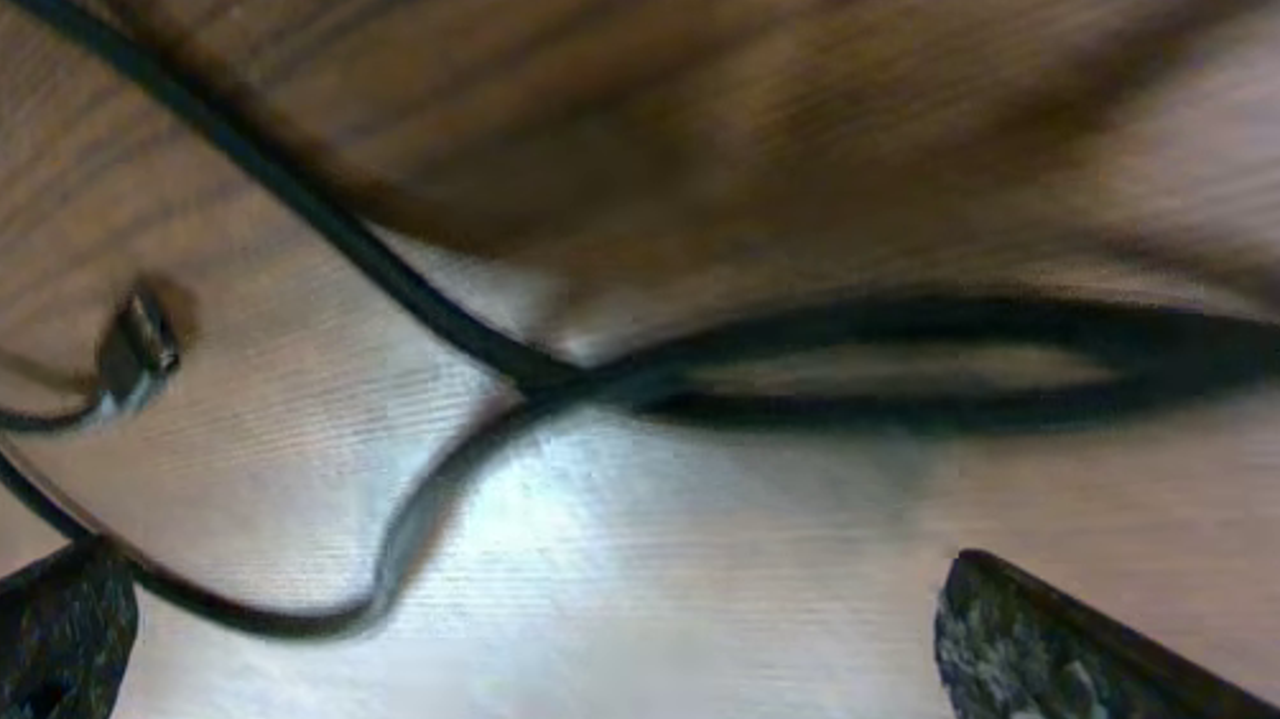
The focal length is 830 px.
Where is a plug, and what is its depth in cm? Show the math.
Position in the image: (138, 355)
Endpoints: (104, 336), (168, 379)
Apparent size = √((168 - 104)² + (379 - 336)²) = 77 px
True size ≈ 1.5 cm
Depth = focal length × true size / apparent size = 830 × 1.5 / 77 = 16.2 cm
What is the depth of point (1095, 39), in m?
0.069
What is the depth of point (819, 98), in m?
0.082
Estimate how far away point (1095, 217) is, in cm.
7.6
